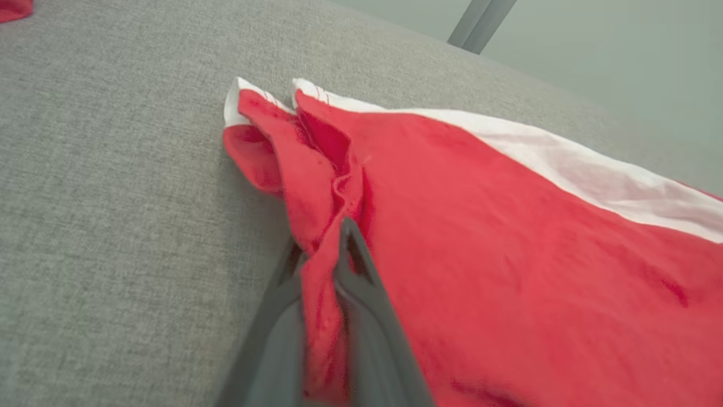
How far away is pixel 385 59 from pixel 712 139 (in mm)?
969

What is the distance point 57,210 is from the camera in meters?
0.108

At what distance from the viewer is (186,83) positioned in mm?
166

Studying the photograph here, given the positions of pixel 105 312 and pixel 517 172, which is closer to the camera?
pixel 105 312

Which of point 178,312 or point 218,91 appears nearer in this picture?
point 178,312

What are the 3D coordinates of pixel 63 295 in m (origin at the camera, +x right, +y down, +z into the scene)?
(-0.083, 0.026, 0.095)

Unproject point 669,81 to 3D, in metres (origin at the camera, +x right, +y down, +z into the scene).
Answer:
(0.576, -0.229, 0.768)

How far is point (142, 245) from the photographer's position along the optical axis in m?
0.113

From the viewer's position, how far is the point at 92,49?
0.156 meters

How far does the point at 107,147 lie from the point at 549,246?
7.12 inches

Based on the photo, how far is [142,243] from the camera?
0.113 metres

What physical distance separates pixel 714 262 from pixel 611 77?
67.7 cm

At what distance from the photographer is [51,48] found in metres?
0.147

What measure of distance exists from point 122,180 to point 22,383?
0.223 ft

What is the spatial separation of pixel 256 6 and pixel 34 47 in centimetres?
13.8

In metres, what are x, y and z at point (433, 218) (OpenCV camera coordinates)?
(0.025, 0.005, 0.138)

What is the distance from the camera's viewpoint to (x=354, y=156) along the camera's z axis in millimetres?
144

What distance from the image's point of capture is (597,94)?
779mm

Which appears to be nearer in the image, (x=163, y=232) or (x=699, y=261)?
(x=163, y=232)

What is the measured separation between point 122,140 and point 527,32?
70.6cm

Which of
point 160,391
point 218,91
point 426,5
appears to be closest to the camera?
point 160,391

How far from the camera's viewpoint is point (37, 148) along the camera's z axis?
0.117 m

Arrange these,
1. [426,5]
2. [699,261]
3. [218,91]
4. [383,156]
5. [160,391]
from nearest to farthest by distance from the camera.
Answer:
[160,391]
[383,156]
[218,91]
[699,261]
[426,5]
